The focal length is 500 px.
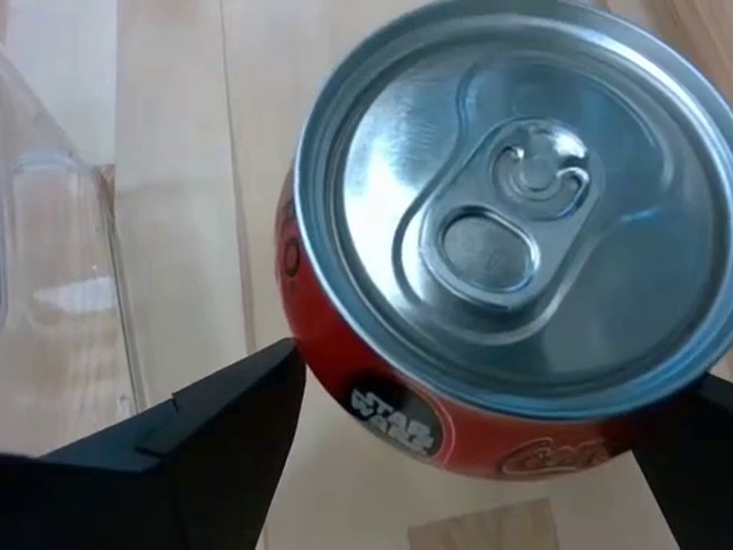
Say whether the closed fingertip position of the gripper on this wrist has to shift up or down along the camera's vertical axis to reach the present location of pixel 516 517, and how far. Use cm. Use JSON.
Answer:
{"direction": "down", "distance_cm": 5.7}

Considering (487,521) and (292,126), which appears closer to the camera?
(487,521)

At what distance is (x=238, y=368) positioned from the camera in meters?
0.09

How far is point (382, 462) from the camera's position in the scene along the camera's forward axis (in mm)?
160

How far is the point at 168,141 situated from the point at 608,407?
0.627ft

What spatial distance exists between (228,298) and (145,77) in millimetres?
104

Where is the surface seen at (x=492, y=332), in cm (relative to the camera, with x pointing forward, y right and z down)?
(6.0, 1.6, 0.7)

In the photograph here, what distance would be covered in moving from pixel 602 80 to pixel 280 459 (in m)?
0.08

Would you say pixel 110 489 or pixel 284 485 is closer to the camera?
pixel 110 489

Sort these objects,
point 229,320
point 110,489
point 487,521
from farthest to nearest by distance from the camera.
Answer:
point 229,320, point 487,521, point 110,489

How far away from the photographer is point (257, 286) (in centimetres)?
18.1

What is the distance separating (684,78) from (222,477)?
84 mm

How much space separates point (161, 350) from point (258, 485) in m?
0.10

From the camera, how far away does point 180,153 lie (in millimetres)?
199

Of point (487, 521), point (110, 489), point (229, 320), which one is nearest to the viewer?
point (110, 489)

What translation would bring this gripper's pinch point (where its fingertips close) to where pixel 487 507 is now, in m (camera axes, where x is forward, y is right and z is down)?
(0.046, 0.018, 0.054)

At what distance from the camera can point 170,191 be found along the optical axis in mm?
194

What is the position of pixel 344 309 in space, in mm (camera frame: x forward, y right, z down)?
(60, -3, 4)

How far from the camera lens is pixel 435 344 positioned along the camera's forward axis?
0.06 meters

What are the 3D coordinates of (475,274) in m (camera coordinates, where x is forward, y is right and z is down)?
(0.060, 0.013, 0.000)

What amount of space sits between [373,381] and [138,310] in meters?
0.14

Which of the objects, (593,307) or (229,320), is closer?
(593,307)

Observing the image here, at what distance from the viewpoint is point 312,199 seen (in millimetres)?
63

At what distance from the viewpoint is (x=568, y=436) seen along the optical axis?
2.42 inches

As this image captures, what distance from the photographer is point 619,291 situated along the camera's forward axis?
0.196 ft

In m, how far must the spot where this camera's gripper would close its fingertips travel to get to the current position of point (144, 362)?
0.12

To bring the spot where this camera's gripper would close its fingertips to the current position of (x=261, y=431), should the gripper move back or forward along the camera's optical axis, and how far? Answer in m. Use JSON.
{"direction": "back", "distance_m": 0.023}
